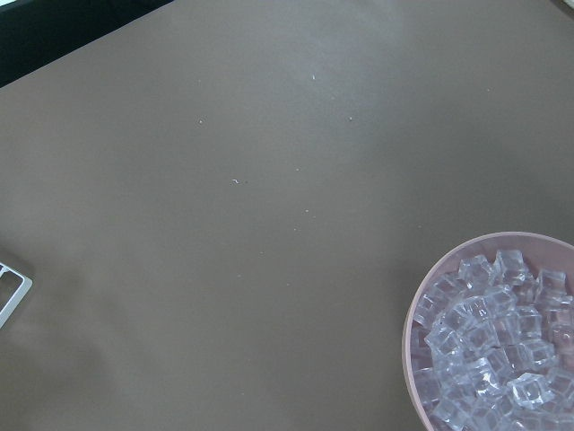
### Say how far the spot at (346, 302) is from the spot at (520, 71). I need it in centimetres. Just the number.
36.8

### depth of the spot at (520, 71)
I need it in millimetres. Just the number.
519

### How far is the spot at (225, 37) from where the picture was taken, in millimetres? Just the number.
524

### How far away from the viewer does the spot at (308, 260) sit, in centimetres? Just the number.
42.7

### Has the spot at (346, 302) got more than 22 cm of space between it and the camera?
yes

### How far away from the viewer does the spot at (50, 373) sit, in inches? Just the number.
15.1

